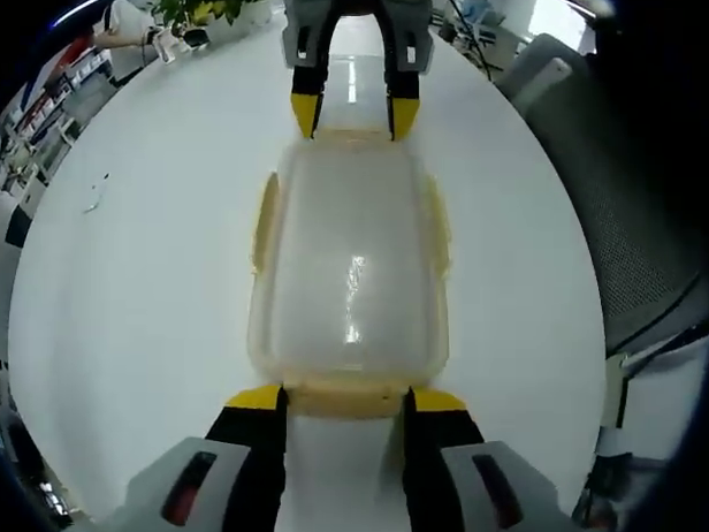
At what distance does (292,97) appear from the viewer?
139 mm

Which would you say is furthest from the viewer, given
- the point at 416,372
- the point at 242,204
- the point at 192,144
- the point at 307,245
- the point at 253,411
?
the point at 192,144

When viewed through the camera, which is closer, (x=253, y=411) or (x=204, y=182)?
(x=253, y=411)

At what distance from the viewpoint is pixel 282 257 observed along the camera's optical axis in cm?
14.0

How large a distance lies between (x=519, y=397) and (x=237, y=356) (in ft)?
0.610

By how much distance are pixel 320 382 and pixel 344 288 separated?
53mm

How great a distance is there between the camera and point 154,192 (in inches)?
6.90

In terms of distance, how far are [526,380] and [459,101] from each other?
0.994 feet

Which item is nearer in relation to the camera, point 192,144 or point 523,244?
point 523,244

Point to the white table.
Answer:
[132,278]

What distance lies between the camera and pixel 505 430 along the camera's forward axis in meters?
0.111

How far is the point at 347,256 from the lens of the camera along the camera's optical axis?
141 millimetres

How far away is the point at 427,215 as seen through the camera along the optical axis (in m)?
0.153

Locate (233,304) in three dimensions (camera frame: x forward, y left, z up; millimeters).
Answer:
(139, 76, -24)

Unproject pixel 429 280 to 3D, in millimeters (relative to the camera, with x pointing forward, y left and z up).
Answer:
(141, -45, -8)

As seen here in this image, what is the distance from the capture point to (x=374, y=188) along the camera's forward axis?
0.158m

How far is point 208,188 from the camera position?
0.173 metres

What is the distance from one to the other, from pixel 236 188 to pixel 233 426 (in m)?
0.168
